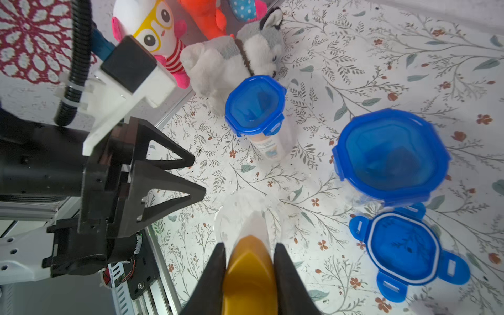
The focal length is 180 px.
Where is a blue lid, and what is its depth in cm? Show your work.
Position in the image: (256, 101)
Edge pixels: (252, 135), (258, 75)
Size in the image = √((258 - 252)² + (135 - 75)²) = 60 px
True size ≈ 8.4 cm
Distance = focal length · true size / size in the image = 180 · 8.4 / 60 = 25.2 cm
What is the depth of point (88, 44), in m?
0.115
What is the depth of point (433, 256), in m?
0.232
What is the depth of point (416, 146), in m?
0.163
